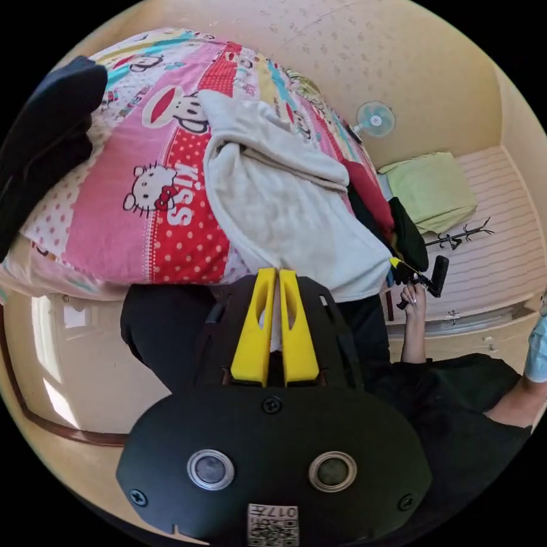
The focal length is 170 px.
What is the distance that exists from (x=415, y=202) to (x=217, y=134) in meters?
3.233

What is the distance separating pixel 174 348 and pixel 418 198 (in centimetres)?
347.1

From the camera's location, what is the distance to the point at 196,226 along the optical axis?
295 mm

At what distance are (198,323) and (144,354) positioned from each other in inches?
5.19

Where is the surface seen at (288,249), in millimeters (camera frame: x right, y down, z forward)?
(39, -61, 432)

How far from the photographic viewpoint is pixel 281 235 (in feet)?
1.383

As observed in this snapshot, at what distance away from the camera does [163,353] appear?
0.824 ft

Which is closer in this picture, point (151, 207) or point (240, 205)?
point (151, 207)

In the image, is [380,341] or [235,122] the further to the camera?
[380,341]

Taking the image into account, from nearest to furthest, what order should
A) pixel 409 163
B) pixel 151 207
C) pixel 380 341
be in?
1. pixel 151 207
2. pixel 380 341
3. pixel 409 163

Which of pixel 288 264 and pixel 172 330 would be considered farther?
pixel 288 264

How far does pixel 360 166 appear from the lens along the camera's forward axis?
2.670 feet

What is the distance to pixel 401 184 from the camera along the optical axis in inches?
87.76

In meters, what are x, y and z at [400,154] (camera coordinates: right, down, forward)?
(2.174, -2.063, 1.981)

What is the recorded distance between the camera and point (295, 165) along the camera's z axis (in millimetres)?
478

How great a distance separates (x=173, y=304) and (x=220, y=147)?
1.213 ft

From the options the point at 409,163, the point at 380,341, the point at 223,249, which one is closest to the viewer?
the point at 223,249

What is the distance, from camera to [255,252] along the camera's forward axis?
1.104 ft

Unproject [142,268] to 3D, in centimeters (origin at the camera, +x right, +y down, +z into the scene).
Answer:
(-22.8, -0.9, 24.3)

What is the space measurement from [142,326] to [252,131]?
0.526m

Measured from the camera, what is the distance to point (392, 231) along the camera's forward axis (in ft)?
2.793

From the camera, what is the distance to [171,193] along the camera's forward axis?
0.264 metres

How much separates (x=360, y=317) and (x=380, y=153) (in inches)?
116.05
